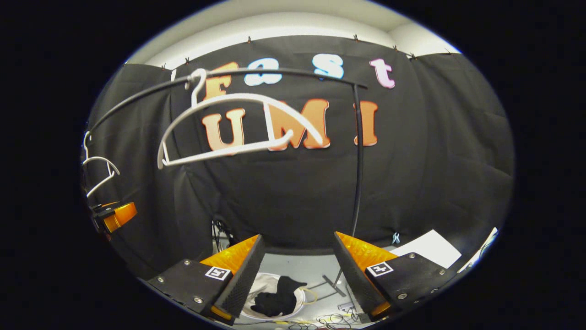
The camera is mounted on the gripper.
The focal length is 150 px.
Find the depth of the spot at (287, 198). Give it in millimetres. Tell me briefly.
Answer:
Roughly 1006 millimeters from the viewpoint.
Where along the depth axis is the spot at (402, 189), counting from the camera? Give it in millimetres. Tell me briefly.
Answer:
Depth: 925 millimeters.
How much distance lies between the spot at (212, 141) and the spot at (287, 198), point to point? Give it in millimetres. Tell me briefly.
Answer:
703 millimeters or so.
